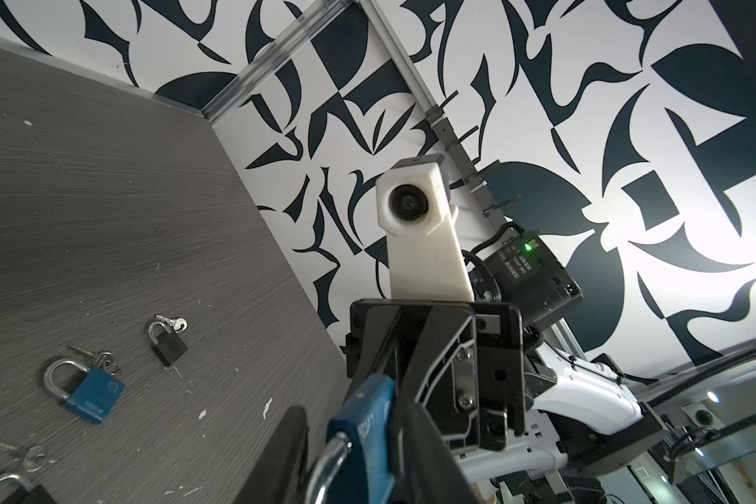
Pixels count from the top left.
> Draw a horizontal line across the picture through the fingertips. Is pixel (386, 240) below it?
No.
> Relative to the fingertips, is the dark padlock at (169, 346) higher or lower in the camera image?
In the camera image, the dark padlock at (169, 346) appears higher than the fingertips.
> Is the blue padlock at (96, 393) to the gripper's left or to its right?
Left, that's it.
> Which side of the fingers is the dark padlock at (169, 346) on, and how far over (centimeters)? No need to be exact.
22 cm to the left, roughly.
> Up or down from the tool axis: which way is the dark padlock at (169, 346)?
It's down in the gripper's frame.
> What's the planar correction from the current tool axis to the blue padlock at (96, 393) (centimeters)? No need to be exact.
You'd move 23 cm to the left and 16 cm down.
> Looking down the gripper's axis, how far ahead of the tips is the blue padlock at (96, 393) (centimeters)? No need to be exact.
That'd be 15 cm.
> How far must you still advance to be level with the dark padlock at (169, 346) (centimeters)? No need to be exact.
Approximately 23 cm.
